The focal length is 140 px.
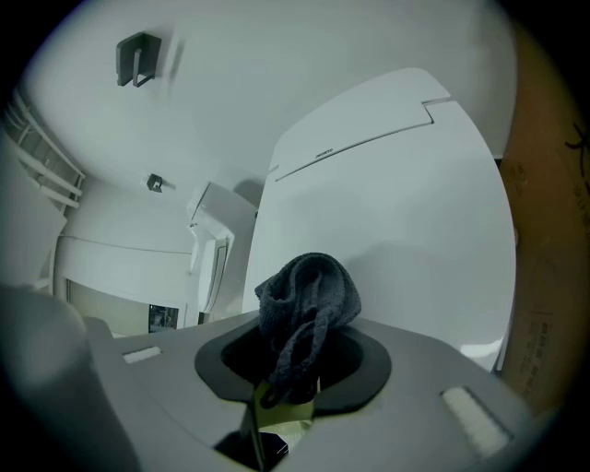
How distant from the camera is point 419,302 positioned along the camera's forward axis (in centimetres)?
8.5

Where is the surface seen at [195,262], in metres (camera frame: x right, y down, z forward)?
(-1.163, 0.258, 1.408)

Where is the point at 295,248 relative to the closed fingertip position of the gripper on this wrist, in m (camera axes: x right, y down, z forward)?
(0.007, -0.040, 0.100)

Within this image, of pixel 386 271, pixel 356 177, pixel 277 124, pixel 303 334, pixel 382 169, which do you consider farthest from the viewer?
pixel 277 124

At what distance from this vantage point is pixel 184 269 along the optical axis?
1908 mm

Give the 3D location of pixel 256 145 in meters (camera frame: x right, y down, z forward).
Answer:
(-0.174, -0.423, 0.537)

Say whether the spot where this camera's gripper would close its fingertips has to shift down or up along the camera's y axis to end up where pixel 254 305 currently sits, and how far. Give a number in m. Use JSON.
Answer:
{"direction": "down", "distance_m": 0.073}

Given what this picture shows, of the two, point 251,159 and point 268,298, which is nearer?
point 268,298

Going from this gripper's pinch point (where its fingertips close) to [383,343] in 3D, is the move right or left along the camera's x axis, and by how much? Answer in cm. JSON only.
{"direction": "right", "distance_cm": 5.0}

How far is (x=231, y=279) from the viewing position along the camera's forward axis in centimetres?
71.1

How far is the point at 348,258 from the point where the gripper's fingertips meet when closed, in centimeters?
8.1

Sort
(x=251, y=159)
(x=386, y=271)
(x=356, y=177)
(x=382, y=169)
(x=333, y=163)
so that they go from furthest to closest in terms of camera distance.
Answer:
(x=251, y=159)
(x=333, y=163)
(x=356, y=177)
(x=382, y=169)
(x=386, y=271)

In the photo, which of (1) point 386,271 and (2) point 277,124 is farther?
(2) point 277,124

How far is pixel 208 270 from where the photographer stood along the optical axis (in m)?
0.677

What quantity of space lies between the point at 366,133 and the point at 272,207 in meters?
0.214

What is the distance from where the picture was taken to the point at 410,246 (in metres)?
0.102

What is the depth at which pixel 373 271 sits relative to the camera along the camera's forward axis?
0.122 metres

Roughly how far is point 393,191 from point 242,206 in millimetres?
730

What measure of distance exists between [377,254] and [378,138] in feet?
0.507

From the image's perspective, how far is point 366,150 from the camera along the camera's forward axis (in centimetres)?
15.6

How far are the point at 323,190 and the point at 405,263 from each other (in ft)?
0.466

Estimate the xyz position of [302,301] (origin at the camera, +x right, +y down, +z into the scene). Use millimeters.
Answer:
(5, 39, 84)

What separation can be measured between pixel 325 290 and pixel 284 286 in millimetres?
27

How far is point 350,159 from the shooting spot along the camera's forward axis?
17.2cm

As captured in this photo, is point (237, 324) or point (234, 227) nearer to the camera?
point (237, 324)

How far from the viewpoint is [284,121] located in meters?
0.405

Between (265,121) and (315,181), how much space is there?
422 millimetres
